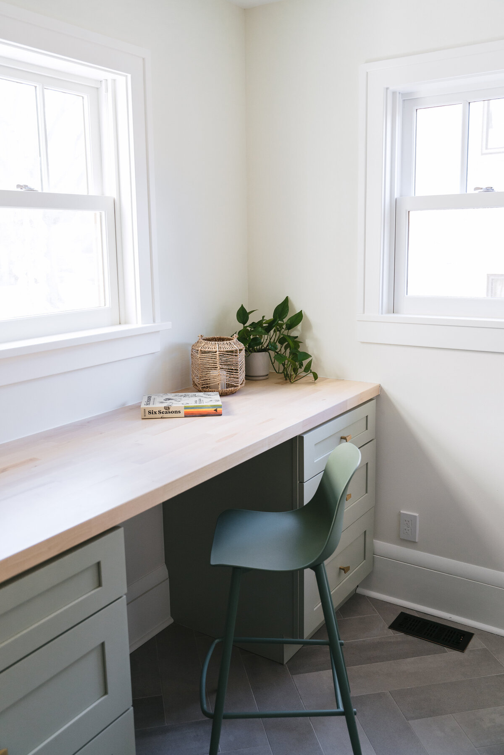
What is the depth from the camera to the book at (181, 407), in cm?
217.6
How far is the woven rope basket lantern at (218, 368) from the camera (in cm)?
245.5
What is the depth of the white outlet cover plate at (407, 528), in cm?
268.2
